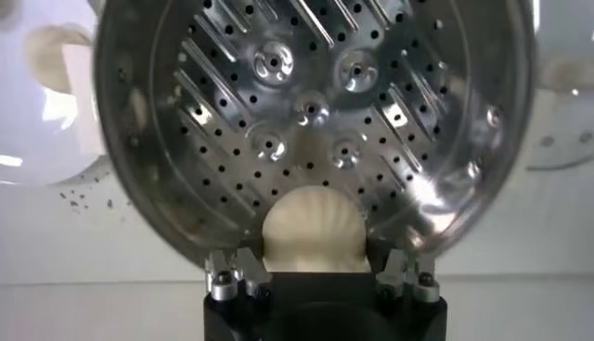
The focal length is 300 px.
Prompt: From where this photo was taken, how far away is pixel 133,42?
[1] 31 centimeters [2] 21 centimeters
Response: 2

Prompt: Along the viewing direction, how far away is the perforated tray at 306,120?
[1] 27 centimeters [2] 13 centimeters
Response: 1

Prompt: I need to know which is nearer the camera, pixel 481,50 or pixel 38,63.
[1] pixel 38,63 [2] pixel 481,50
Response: 2

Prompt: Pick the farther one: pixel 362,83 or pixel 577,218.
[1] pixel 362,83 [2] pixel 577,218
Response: 2

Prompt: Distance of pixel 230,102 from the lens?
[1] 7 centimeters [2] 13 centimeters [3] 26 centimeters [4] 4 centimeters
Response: 3

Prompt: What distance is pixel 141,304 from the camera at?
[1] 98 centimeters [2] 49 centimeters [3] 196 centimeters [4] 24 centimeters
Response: 2

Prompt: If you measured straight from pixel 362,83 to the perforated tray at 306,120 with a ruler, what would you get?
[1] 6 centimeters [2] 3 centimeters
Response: 1

